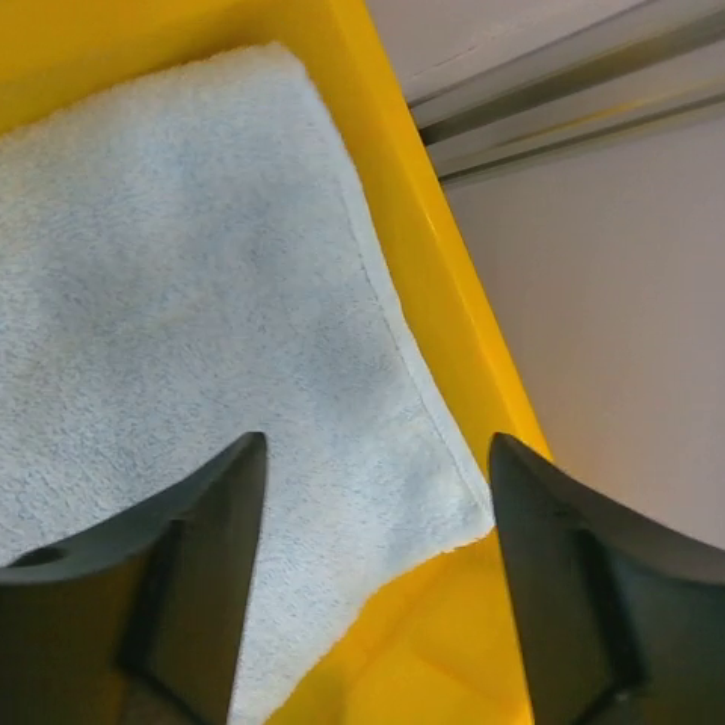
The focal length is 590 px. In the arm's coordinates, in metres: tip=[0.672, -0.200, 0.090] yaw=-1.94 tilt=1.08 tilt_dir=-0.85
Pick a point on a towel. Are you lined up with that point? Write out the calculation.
Towel: at (144, 278)
Spot straight below the gripper: (291, 436)
Error right in the picture ~ -0.045 m
Error up in the picture ~ 0.042 m
Picture right, in the arm's axes = (cos(yaw), sin(yaw)) = (cos(-1.94), sin(-1.94)) = (-0.361, -0.933)
Picture up, in the arm's axes = (-sin(yaw), cos(yaw)) = (0.933, -0.361)
Move = error right * picture right + error up * picture up = -0.045 * (-0.361, -0.933) + 0.042 * (0.933, -0.361) = (0.055, 0.027) m
Goal = tip + move = (0.672, -0.200) + (0.055, 0.027) = (0.727, -0.173) m
Length of the move = sqrt(0.055**2 + 0.027**2) = 0.061 m
Lined up (within 0.02 m)? 0.061 >= 0.02, so no
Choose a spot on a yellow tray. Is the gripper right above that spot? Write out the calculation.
Yellow tray: at (429, 656)
Spot straight below the gripper: (291, 436)
Error right in the picture ~ 0.070 m
Error up in the picture ~ -0.092 m
Picture right, in the arm's axes = (cos(yaw), sin(yaw)) = (cos(-1.94), sin(-1.94)) = (-0.361, -0.933)
Picture up, in the arm's axes = (-sin(yaw), cos(yaw)) = (0.933, -0.361)
Move = error right * picture right + error up * picture up = 0.070 * (-0.361, -0.933) + (-0.092) * (0.933, -0.361) = (-0.111, -0.032) m
Goal = tip + move = (0.672, -0.200) + (-0.111, -0.032) = (0.561, -0.232) m
Length of the move = sqrt((-0.111)**2 + (-0.032)**2) = 0.116 m
Lined up (within 0.02 m)? 0.116 >= 0.02, so no
